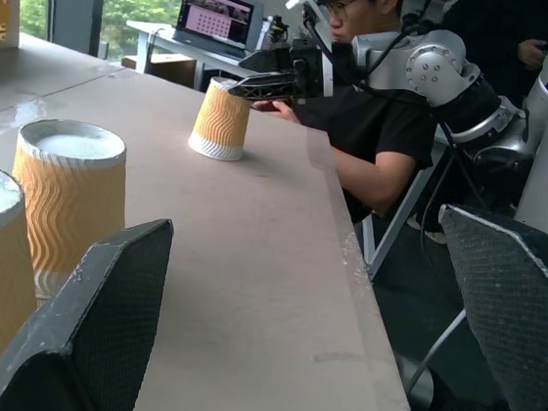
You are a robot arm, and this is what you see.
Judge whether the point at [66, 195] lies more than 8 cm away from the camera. Yes.
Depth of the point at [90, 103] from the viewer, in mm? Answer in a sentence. The estimated depth of the point at [90, 103] from the camera is 493 mm.
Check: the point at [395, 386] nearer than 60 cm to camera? Yes.
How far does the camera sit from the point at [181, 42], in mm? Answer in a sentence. The distance from the camera to the point at [181, 42] is 1425 mm.
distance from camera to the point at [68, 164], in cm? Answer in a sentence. The point at [68, 164] appears at a camera distance of 19.0 cm.
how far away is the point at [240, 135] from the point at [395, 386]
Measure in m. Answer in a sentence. The real-world distance between the point at [395, 386] and the point at [240, 135] is approximately 0.322 m.
